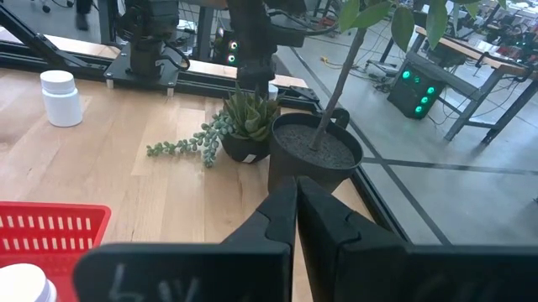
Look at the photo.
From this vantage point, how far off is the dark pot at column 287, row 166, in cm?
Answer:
32.2 cm
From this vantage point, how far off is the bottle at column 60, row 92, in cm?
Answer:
36.6 cm
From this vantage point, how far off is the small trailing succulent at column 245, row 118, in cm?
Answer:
37.1 cm
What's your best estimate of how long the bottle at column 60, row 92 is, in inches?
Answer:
3.0 in
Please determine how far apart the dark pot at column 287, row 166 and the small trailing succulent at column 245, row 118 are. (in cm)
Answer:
9.5 cm
